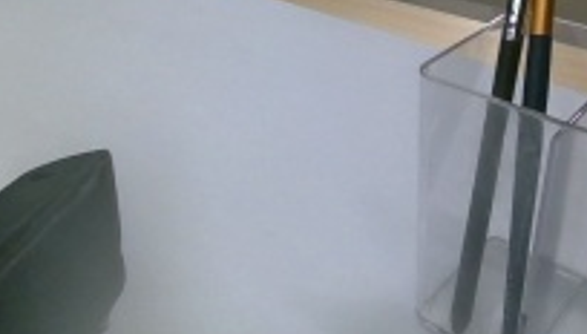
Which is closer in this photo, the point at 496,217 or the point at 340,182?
the point at 496,217

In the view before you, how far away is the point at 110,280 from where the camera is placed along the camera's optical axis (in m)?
0.091

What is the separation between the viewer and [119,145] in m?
0.346

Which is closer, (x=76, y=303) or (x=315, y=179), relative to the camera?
(x=76, y=303)

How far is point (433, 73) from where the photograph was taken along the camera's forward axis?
177mm

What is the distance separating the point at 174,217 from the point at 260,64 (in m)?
0.154

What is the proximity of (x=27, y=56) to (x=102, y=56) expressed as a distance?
5.4cm

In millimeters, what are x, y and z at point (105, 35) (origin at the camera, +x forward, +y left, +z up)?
(469, 137, 97)

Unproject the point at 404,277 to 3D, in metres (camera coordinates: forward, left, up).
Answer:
(0.248, -0.044, -0.044)

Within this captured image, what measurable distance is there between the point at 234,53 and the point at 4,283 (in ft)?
1.223

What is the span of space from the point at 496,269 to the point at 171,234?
0.487 feet

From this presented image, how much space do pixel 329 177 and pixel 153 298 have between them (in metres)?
0.101

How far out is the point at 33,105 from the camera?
1.284 ft

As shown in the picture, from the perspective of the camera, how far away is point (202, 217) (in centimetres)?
29.0

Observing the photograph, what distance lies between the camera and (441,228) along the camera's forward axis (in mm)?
197

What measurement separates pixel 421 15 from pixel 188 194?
0.294 metres

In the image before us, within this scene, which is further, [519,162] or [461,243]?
[461,243]

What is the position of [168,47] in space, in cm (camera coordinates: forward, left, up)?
(44.5, 8.7, 8.4)

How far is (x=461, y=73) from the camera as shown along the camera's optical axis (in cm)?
18.9

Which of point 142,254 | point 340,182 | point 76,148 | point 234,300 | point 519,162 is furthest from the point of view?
point 76,148

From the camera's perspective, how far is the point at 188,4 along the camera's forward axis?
1.677ft

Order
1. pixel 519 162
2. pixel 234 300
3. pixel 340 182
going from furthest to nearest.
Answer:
pixel 340 182, pixel 234 300, pixel 519 162

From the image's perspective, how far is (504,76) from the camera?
19.6 cm
